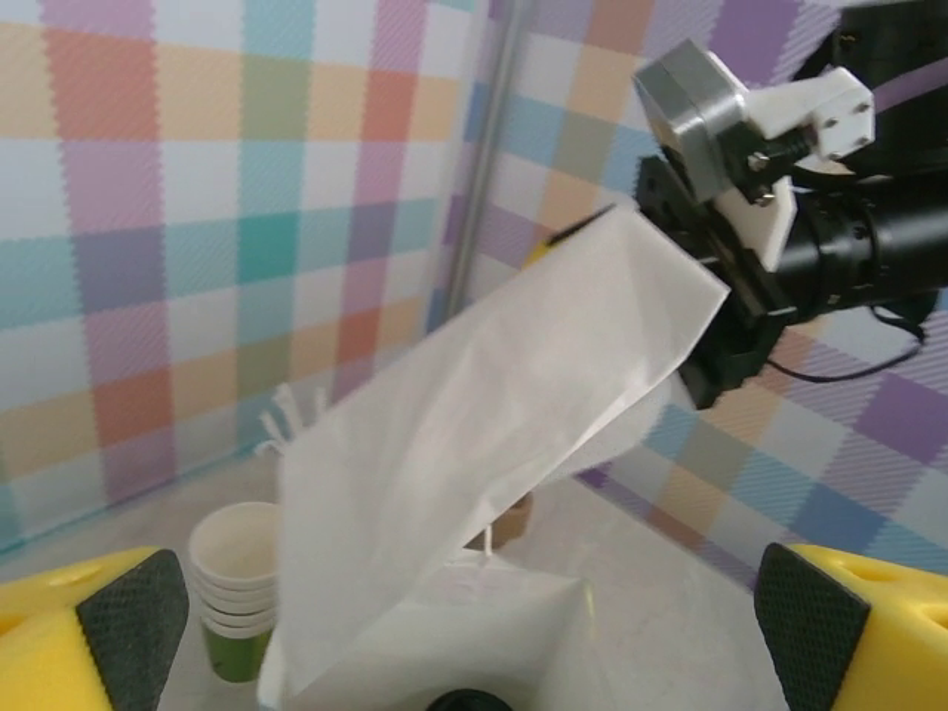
Input: what is distance of the thin white paper sheet near (474, 445) to the camera
(in millimetres)
Output: 191 millimetres.
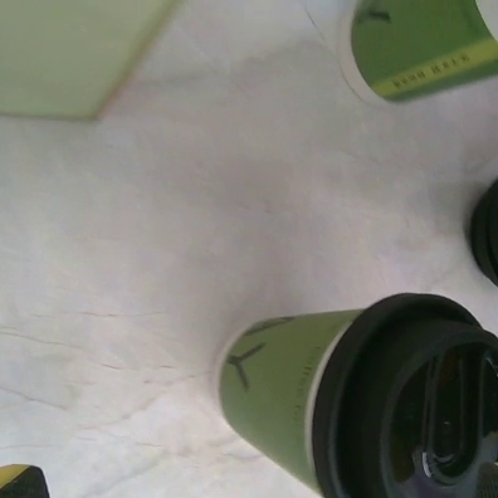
Input: what is distance of the cup near (365, 415) to the camera
(in millimetres)
Output: 150 millimetres.
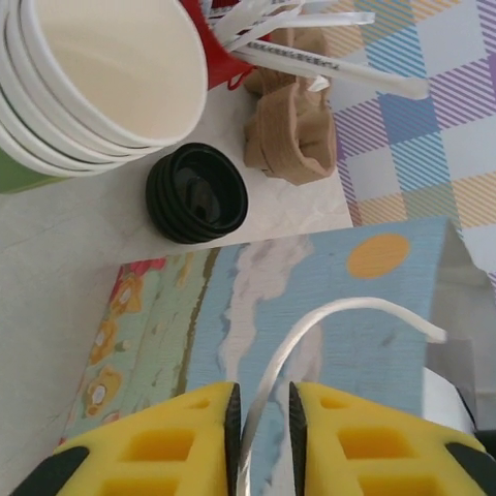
Input: what is distance of the black lid to the camera
(in millimetres)
Output: 379 millimetres.
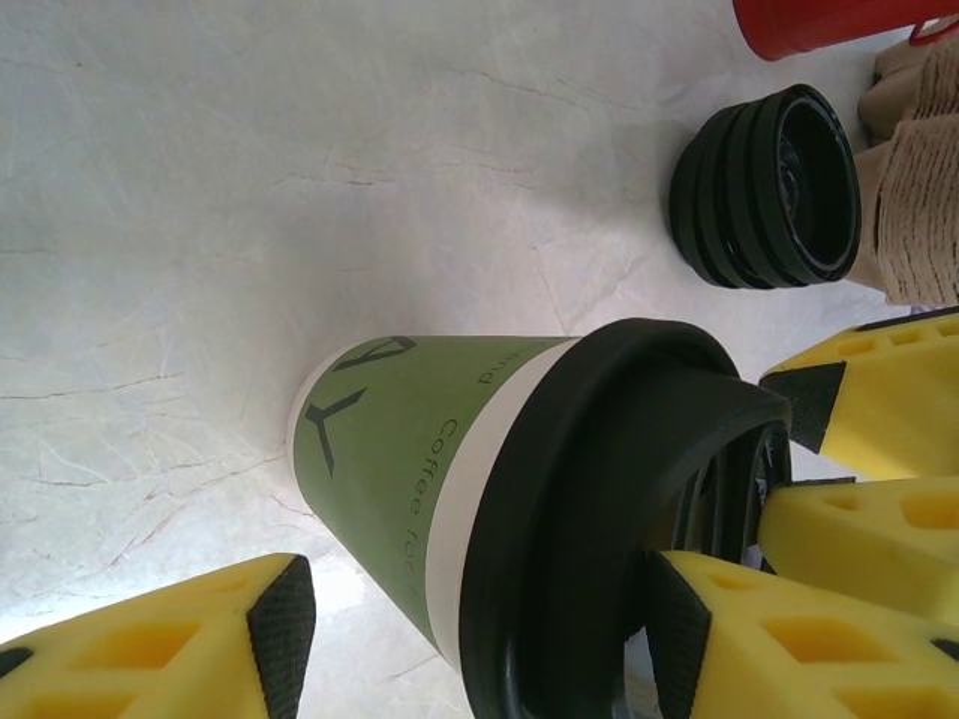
Input: what is distance of the spare lids to the camera
(in millimetres)
Output: 244 millimetres.
